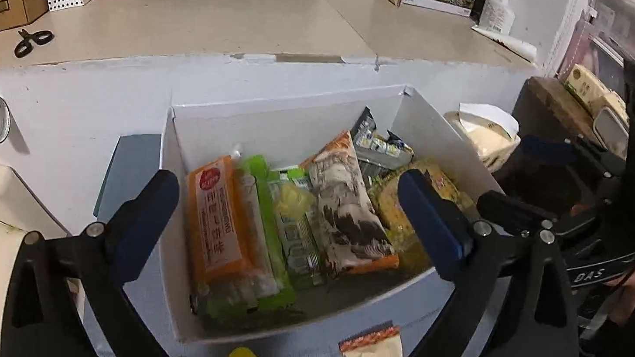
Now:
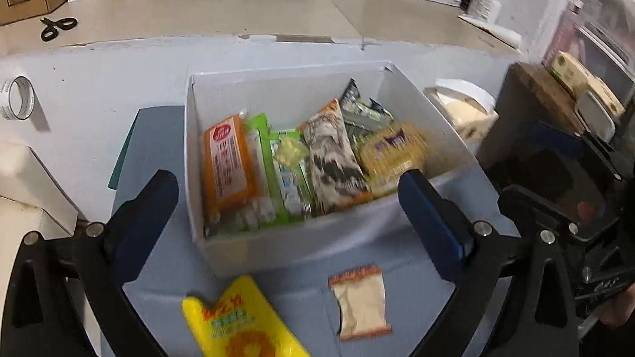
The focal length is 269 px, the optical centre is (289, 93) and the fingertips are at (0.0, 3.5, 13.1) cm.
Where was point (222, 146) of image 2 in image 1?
[210, 197]
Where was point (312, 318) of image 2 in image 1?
out of view
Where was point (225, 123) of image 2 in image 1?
[213, 166]
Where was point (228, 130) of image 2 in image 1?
[217, 176]
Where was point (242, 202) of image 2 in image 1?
[236, 275]
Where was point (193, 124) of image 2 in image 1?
[176, 165]
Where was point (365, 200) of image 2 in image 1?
[388, 264]
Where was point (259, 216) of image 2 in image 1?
[258, 291]
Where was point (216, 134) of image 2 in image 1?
[203, 180]
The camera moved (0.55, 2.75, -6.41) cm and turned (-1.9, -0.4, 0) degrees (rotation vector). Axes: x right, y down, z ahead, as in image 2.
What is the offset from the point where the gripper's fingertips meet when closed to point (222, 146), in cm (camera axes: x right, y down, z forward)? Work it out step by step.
In image 1: (210, 197)
Lens distortion: too large to triangulate
Estimated depth ≈ 29.2 cm
Right of the camera ≈ -7.6 cm
Down from the camera ≈ 5.9 cm
From the fingertips = (right, down, depth) - fingertips = (-7.6, 5.9, 29.2) - (0.0, 3.5, 13.1) = (-7.6, 2.4, 16.1) cm
Is that point where the fingertips would close? no
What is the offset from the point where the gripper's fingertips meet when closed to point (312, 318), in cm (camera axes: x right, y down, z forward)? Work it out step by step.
In image 1: out of view, so can't triangulate
Estimated depth ≈ 20.1 cm
Right of the camera ≈ 2.3 cm
Down from the camera ≈ 22.8 cm
From the fingertips = (right, down, depth) - fingertips = (2.3, 22.8, 20.1) - (0.0, 3.5, 13.1) = (2.3, 19.3, 7.0) cm
Is that point where the fingertips would close? no
